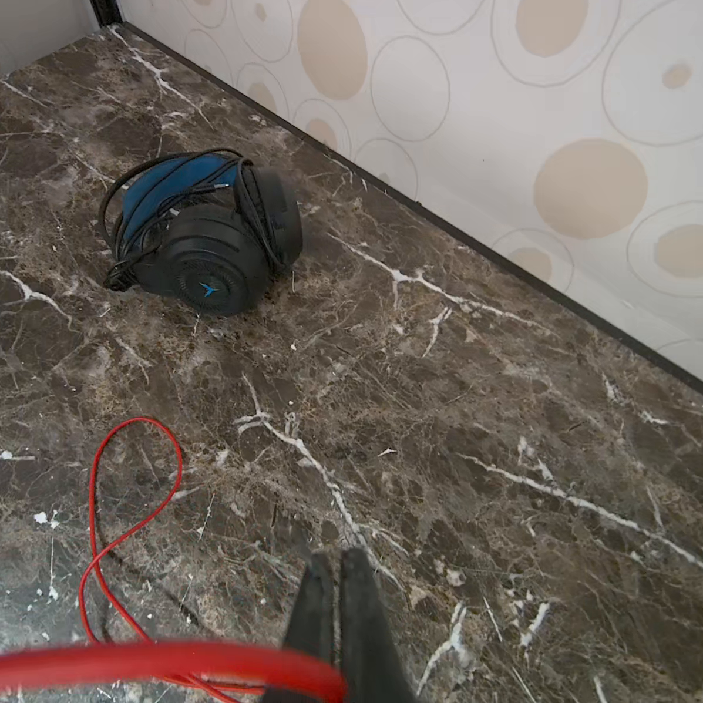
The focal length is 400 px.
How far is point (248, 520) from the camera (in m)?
0.337
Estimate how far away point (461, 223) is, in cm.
52.7
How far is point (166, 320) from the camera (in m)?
0.412
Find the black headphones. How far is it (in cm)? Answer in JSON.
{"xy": [202, 242], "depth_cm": 34.0}
